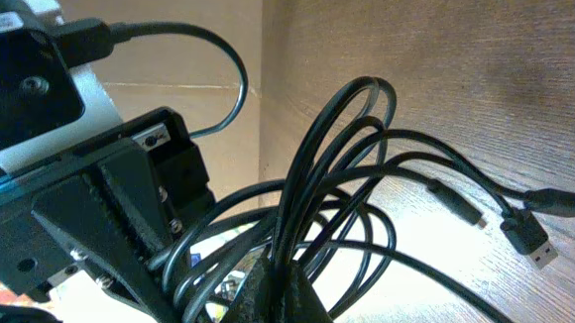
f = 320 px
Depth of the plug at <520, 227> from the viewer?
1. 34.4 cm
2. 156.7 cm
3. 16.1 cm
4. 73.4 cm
3
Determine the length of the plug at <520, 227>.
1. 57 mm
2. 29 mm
2
